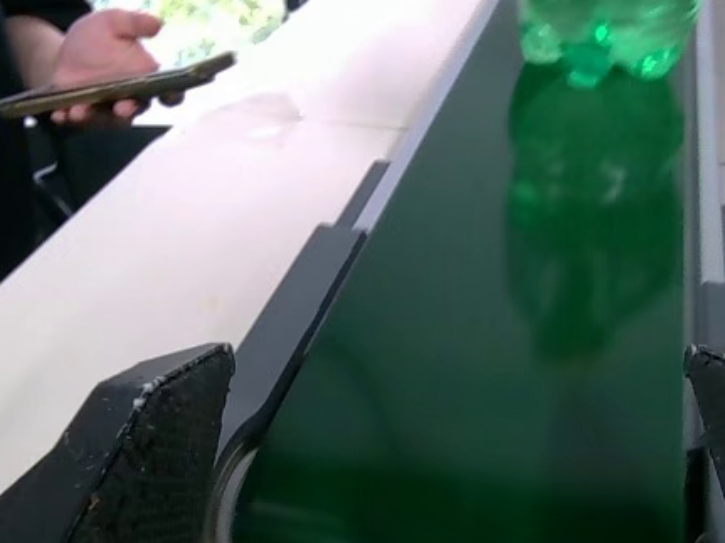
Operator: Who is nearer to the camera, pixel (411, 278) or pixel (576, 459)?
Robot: Pixel (576, 459)
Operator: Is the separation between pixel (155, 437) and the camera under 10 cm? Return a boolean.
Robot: True
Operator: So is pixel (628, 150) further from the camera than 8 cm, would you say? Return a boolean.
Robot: True
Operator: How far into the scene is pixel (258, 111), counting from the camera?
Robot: 39.3 cm
